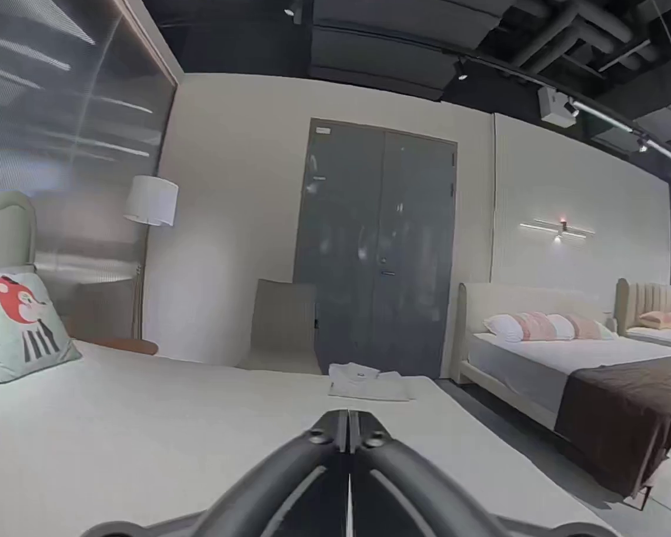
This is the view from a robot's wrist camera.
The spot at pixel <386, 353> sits 2.99 meters from the camera.
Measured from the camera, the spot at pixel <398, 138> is 3.00 meters away.
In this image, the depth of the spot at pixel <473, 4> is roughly 1.66 meters.
